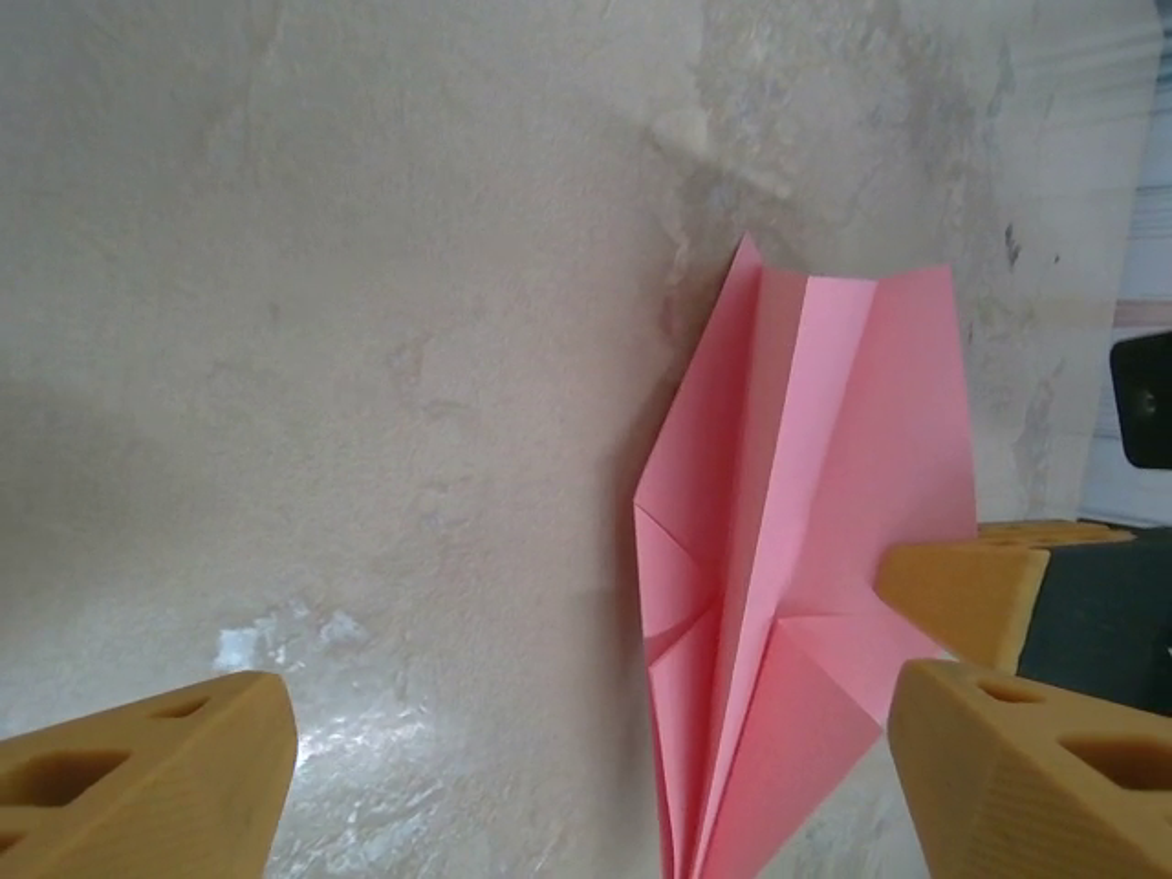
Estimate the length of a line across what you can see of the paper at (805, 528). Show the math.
Physical size: about 14.3 cm
Edges: (805, 277), (805, 815)
Apparent size = 815 - 277 = 538 px
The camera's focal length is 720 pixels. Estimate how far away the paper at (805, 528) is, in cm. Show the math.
Depth = focal length * physical size / apparent size = 720 * 14.3 / 538 = 19.1 cm
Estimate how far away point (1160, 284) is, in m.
0.64
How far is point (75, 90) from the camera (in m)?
0.10
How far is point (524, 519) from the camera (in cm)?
17.3
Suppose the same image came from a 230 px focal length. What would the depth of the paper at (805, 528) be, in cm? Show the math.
Depth = focal length * physical size / apparent size = 230 * 14.3 / 538 = 6.1 cm
